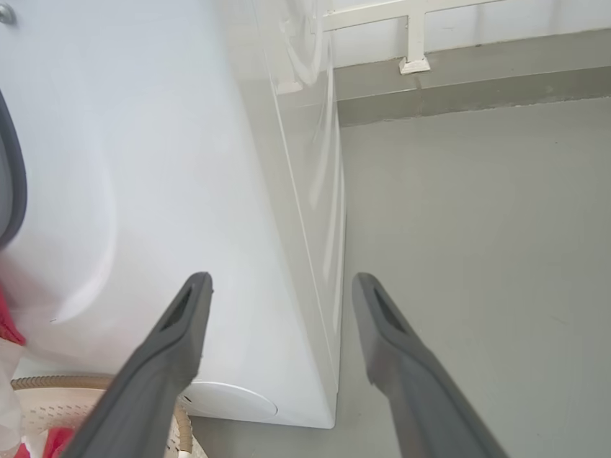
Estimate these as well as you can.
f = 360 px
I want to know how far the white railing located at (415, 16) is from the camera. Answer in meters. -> Roughly 0.966 meters
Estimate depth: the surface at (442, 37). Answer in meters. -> Roughly 1.147 meters
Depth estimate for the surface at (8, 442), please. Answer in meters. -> Roughly 0.292 meters
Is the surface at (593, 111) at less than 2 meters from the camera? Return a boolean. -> True
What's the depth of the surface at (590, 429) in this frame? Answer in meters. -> Roughly 0.380 meters
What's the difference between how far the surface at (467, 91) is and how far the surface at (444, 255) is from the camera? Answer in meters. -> Roughly 0.333 meters
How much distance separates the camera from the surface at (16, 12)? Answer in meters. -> Roughly 0.144 meters
